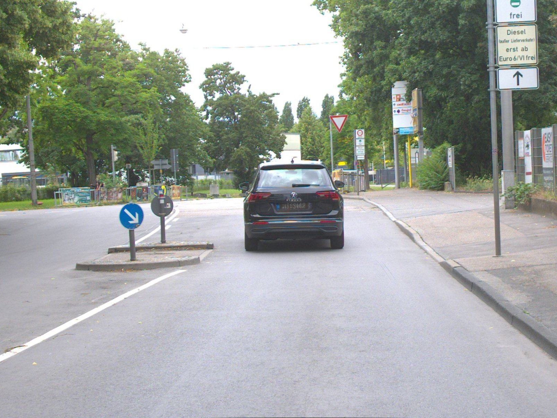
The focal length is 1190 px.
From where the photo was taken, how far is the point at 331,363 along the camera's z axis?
970 centimetres

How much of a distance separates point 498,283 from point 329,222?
20.4ft

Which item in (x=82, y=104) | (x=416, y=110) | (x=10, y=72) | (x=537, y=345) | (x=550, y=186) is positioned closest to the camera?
(x=537, y=345)

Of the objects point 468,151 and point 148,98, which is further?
point 148,98

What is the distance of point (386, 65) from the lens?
59.7m

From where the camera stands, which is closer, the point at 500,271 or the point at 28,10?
the point at 500,271

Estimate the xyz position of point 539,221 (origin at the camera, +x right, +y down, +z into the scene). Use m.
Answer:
(5.27, 0.26, 24.04)

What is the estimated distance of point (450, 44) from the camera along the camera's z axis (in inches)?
1676

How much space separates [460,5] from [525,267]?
26.7 m

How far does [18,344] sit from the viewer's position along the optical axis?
11103 millimetres

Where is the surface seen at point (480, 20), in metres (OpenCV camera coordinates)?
(7.03, -6.52, 41.31)

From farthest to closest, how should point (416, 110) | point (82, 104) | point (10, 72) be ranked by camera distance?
point (82, 104), point (416, 110), point (10, 72)

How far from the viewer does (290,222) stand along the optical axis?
808 inches

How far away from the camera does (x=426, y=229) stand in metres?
24.9

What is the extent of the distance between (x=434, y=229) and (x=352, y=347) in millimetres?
14549

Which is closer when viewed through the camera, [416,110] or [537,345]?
[537,345]

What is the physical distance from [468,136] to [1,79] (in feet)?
59.6

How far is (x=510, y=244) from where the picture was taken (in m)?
20.4

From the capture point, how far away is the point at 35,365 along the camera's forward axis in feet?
32.3

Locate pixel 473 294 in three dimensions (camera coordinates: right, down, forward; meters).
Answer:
(2.38, 1.04, 14.53)

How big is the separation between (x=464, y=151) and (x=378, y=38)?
37.3 ft

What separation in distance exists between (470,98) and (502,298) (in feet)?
130

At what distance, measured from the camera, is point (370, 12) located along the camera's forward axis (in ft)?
181
